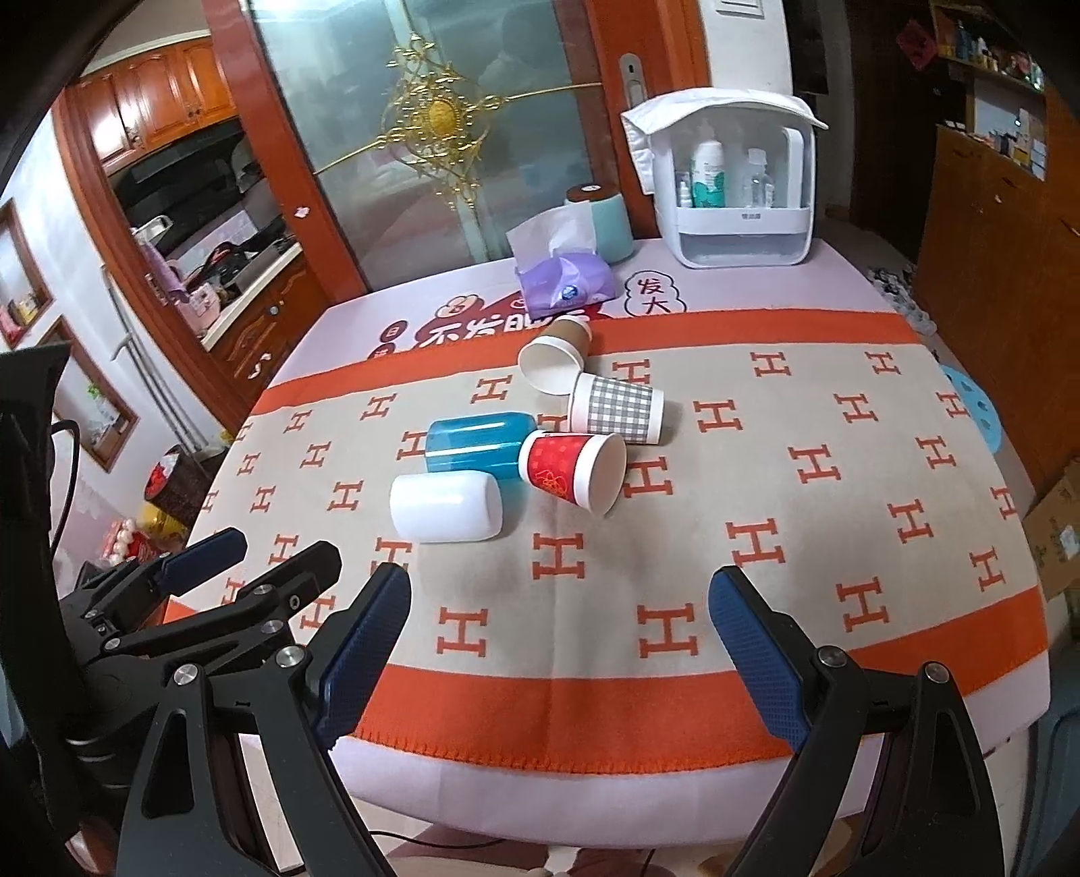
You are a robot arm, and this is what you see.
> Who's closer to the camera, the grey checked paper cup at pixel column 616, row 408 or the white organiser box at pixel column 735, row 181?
the grey checked paper cup
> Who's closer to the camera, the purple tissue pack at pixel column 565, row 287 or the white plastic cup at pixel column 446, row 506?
the white plastic cup
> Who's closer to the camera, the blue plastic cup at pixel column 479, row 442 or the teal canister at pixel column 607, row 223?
the blue plastic cup
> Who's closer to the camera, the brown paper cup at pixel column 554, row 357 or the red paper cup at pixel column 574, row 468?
the red paper cup
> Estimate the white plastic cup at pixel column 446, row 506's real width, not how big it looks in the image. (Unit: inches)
about 2.6 in
